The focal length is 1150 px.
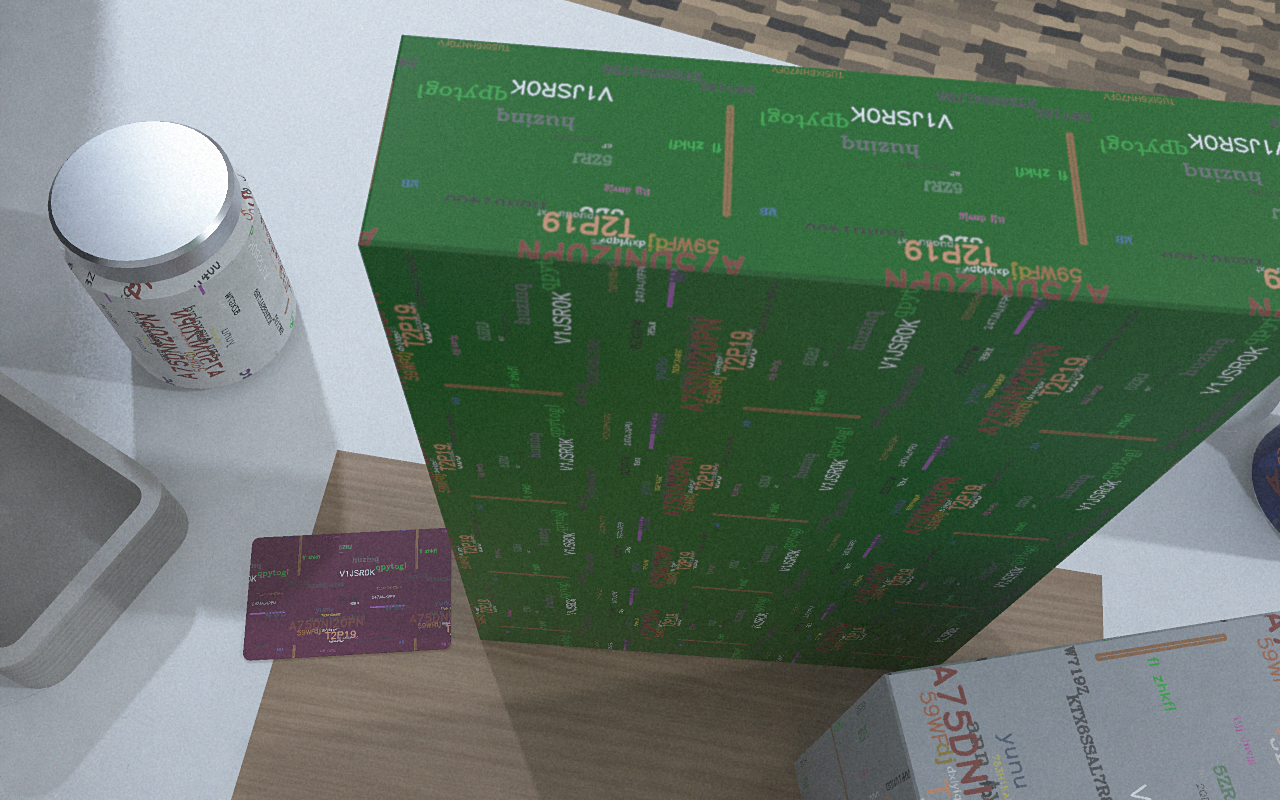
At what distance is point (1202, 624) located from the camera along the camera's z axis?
0.338 metres

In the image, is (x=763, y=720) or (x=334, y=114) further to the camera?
(x=334, y=114)

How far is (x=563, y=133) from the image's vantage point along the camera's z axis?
23.5 cm

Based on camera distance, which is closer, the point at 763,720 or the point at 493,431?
the point at 493,431

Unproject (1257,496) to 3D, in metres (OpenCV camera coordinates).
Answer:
(0.283, 0.044, 0.526)

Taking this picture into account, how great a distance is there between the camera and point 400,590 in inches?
19.44

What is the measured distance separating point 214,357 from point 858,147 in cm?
35.7

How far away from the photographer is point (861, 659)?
475 mm

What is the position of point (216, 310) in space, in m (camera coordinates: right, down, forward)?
(-0.177, -0.037, 0.479)

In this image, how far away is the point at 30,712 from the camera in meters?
0.465

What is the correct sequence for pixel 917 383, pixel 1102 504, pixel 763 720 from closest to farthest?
pixel 917 383
pixel 1102 504
pixel 763 720

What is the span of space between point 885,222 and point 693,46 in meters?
0.443

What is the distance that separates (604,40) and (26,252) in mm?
318

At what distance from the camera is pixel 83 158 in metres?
0.461

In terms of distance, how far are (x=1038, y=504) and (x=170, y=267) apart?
331 millimetres

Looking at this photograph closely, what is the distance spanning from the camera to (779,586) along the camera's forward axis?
395 millimetres

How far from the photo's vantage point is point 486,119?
9.26 inches
